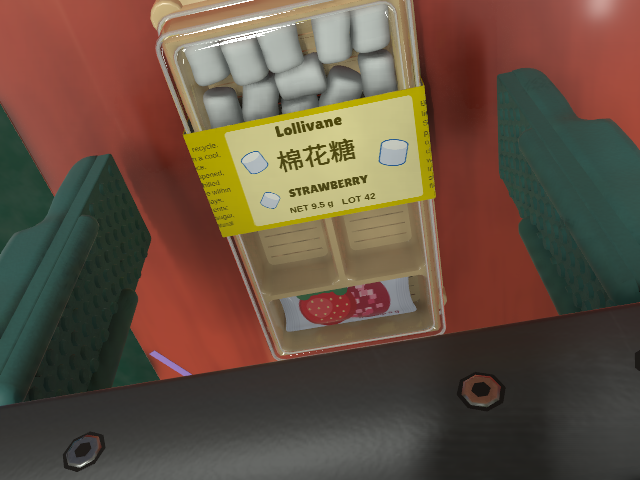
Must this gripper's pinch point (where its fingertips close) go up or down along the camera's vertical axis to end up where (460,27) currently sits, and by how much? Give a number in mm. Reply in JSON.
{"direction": "up", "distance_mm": 34}

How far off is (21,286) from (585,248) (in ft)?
0.320

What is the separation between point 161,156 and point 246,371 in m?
0.114

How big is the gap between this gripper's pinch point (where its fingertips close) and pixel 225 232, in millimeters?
31

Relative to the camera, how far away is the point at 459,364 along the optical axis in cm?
6.4

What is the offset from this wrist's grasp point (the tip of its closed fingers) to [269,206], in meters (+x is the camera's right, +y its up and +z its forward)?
(-0.011, -0.011, 0.005)

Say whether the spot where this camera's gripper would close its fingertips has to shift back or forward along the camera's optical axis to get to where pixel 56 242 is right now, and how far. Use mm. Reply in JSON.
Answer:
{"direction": "back", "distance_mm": 32}

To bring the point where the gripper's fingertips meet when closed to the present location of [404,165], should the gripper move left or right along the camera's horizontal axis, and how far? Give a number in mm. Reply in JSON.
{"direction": "right", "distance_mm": 24}

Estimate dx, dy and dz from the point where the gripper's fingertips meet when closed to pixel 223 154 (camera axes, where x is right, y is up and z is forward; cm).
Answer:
(-2.1, 0.1, -0.5)

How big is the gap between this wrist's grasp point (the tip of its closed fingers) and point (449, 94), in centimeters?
4.4

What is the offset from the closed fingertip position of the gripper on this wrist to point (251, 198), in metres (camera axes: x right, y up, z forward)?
(-0.015, -0.009, 0.003)

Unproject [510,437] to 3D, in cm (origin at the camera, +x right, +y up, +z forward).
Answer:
(1.8, -1.9, 5.6)

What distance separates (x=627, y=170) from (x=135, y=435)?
0.086 metres

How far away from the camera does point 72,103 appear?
6.28 inches

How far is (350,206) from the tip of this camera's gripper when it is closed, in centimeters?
1.6

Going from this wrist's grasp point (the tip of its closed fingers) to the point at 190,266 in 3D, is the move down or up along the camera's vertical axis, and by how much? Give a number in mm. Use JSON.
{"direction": "down", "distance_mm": 29}

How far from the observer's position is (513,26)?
0.494 ft

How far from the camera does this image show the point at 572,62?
157 millimetres

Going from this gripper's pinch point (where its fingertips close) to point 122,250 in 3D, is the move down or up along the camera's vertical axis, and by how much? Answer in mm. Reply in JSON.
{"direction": "down", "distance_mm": 22}

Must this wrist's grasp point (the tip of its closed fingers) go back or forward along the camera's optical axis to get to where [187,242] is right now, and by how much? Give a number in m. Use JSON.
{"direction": "forward", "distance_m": 0.037}
